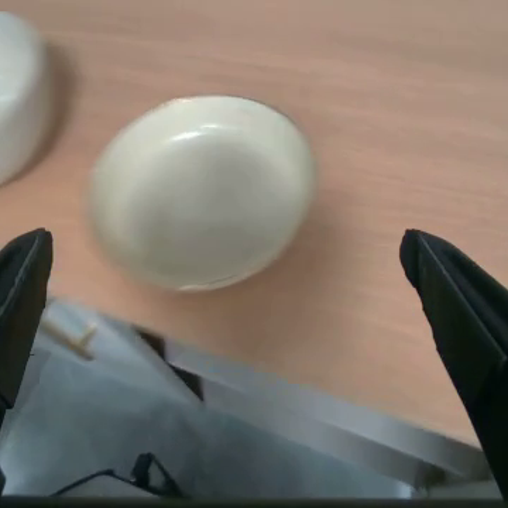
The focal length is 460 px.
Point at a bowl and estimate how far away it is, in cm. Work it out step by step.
Pixel: (205, 175)
Endpoints: (91, 193), (313, 193)
Size in the image = 313 − 91 = 222 px
Real size ≈ 13.8 cm
Distance from the camera = focal length × real size ÷ size in the image = 460 × 13.8 ÷ 222 = 28.6 cm
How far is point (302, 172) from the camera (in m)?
0.279
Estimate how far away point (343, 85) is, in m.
0.324
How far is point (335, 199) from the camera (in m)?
0.285
